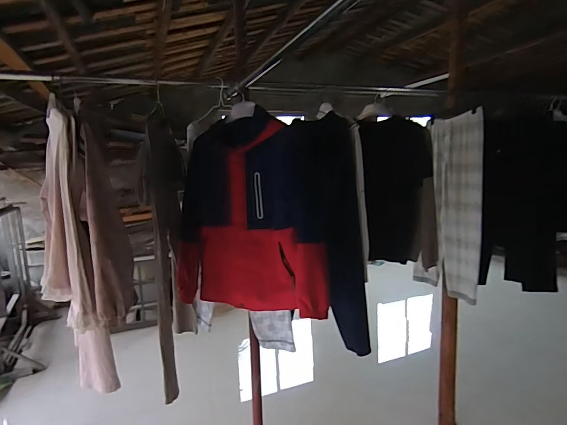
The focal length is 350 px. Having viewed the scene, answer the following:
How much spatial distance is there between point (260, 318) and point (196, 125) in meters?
0.869

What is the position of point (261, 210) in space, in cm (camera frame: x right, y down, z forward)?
(-8.2, -0.6, 131.0)

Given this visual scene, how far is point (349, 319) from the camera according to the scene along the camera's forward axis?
4.761 ft

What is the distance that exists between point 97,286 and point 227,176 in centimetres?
56.4

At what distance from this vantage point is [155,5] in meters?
2.200

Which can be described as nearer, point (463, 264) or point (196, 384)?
point (463, 264)

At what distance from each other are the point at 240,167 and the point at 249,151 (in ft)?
0.232

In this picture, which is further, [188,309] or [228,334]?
[228,334]

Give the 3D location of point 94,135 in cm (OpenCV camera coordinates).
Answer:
(-60.6, -24.6, 113.5)

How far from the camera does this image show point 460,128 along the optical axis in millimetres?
1813

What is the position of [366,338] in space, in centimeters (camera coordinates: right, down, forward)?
(34.9, 53.5, 150.0)

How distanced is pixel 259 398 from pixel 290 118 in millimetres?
1347

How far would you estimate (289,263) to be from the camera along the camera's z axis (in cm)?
127.9

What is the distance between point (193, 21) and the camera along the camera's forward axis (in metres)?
2.503

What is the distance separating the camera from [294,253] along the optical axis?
1.264 metres

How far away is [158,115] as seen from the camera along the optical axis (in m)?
1.372

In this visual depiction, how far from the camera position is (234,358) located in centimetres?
230.9

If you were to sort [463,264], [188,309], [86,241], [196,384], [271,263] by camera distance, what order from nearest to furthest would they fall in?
[86,241] → [271,263] → [188,309] → [463,264] → [196,384]

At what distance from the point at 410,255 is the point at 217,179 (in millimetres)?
1033

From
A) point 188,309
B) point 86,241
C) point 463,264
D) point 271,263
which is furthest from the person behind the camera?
point 463,264

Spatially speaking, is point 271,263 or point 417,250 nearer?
point 271,263

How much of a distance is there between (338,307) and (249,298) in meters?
0.372

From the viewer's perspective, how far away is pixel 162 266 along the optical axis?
3.946 feet
